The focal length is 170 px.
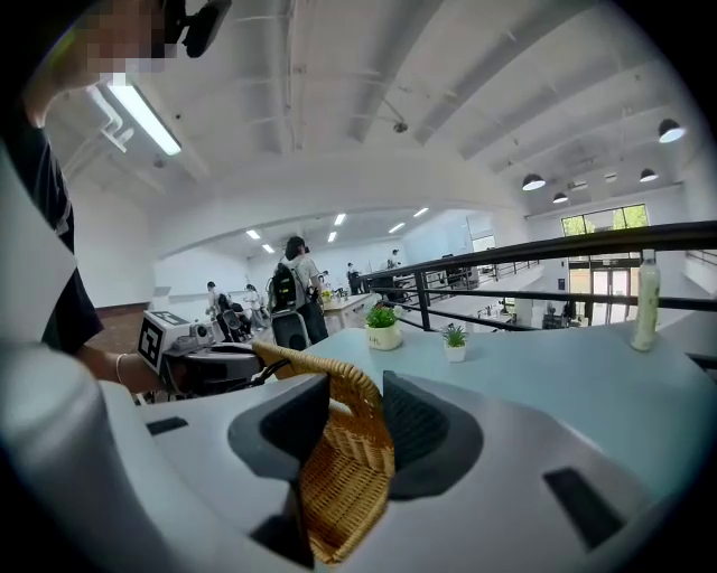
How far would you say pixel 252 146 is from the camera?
201.0 cm

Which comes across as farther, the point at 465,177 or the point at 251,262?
the point at 251,262

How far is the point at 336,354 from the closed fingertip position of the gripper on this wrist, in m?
0.517

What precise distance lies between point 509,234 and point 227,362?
6.498 m

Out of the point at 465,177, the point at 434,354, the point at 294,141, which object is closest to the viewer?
the point at 434,354

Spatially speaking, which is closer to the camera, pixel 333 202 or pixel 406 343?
pixel 406 343

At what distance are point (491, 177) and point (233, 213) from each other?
6.197 m

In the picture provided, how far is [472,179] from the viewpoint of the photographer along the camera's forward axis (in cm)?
335.0

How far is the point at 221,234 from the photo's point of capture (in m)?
2.231

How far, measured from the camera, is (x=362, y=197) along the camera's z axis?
2.721 meters

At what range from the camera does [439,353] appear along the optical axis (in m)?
0.438

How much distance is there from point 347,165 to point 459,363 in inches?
130.70

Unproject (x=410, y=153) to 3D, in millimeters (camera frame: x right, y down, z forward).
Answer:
(1125, -2851, 2924)

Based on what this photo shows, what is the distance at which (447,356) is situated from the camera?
391 mm

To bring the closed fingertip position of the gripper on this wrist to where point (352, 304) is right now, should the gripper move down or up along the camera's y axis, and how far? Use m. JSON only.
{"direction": "down", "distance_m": 0.117}

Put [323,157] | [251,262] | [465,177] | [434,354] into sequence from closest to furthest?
[434,354] → [323,157] → [465,177] → [251,262]

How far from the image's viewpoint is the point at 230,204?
2240mm

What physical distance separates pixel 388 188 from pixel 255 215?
2338 millimetres

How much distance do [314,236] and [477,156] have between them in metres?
5.206

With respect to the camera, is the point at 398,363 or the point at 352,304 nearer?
the point at 398,363

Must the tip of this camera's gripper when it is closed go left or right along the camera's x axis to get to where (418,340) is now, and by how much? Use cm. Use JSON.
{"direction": "right", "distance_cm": 21.7}

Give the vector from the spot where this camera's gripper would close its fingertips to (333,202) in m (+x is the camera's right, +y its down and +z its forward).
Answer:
(-0.385, -1.494, 2.497)

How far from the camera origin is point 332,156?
254.2cm

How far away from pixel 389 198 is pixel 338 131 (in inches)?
59.71

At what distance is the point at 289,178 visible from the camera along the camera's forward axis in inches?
94.76

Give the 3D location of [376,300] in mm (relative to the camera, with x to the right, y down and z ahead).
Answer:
(65, 37, 551)

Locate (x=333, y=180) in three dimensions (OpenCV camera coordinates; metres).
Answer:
(-0.403, -1.845, 2.580)
